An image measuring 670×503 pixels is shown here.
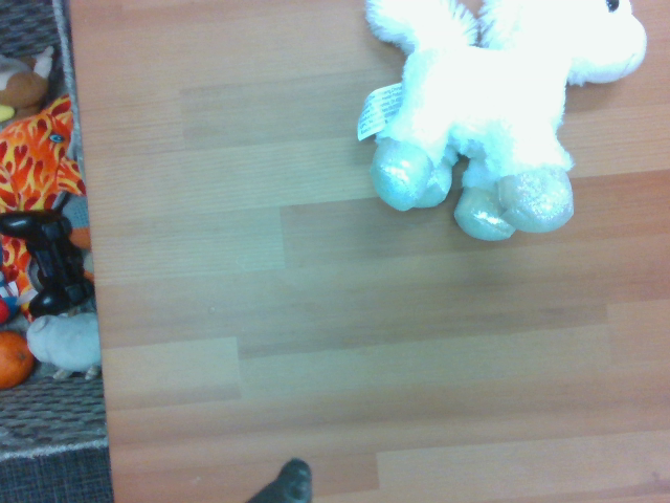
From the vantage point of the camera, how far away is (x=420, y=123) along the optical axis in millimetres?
350

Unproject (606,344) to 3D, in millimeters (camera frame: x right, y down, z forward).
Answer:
(178, 65, 422)

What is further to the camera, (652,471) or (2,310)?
(2,310)

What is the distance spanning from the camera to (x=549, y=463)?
42.0cm

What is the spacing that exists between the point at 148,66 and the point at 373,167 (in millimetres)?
185

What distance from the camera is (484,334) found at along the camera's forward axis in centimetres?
42.3

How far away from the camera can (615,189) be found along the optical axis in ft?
1.393

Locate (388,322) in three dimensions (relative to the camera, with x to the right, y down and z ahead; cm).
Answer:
(3.5, 5.2, 42.5)

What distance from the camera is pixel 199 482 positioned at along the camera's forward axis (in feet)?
1.389

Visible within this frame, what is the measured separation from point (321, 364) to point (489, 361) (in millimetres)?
111

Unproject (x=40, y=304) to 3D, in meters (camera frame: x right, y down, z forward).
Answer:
(-0.383, 0.076, 0.829)

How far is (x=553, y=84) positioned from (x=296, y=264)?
7.63 inches

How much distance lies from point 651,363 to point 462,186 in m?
0.170

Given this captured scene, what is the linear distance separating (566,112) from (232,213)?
233 mm

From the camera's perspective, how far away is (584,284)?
1.389 feet

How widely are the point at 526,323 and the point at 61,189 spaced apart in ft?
2.121

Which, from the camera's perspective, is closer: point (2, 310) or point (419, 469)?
point (419, 469)

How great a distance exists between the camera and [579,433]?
42.0cm

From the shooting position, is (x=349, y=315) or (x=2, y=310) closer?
(x=349, y=315)

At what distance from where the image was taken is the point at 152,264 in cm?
42.9

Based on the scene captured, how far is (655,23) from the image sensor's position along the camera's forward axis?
42.5cm
